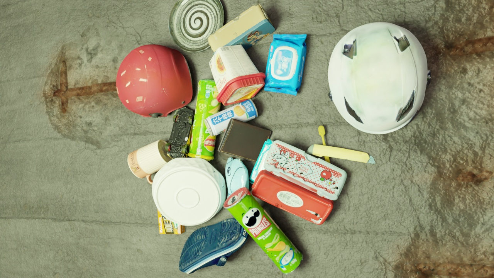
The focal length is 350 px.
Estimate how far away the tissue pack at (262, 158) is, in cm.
92.3
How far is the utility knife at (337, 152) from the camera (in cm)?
87.1
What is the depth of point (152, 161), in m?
0.988
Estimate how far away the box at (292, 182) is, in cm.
86.4
